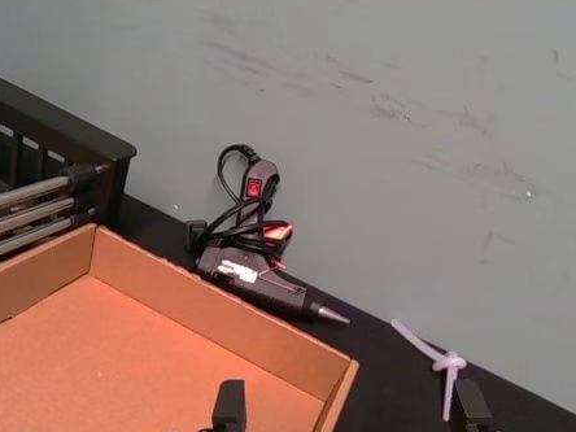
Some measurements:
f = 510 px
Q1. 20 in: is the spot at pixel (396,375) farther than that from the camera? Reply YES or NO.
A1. NO

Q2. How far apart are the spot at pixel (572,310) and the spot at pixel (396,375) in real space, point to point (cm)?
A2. Best guess: 14.2 cm.

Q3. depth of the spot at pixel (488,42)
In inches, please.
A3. 13.1 in from the camera.

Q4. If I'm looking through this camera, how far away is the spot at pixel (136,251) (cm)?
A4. About 34.6 cm from the camera.

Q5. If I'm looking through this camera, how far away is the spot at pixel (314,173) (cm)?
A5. 40.8 cm or so.

